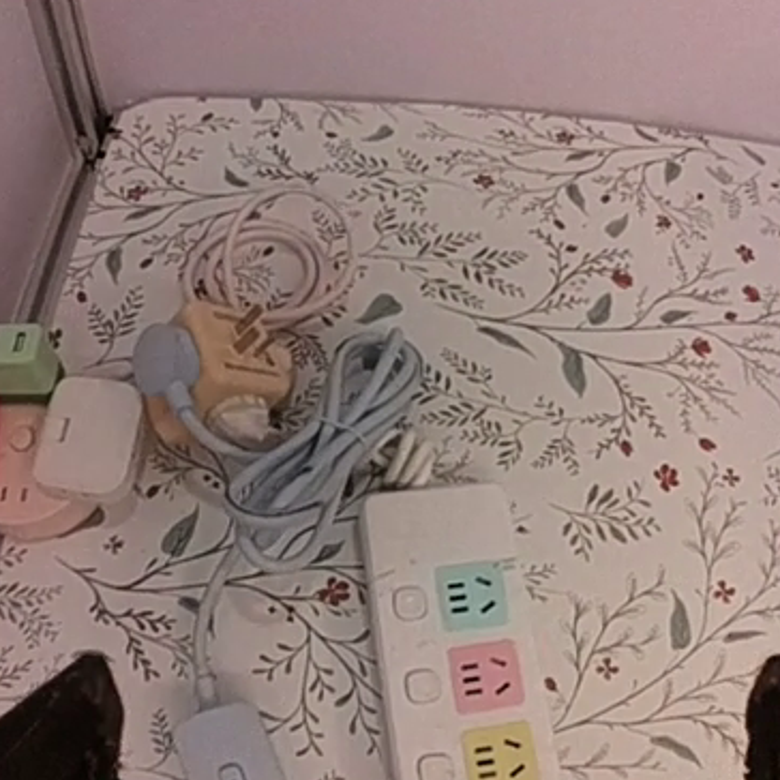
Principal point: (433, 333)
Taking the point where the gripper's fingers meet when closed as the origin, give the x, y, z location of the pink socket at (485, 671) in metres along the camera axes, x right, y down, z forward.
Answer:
(0.026, 0.110, 0.235)
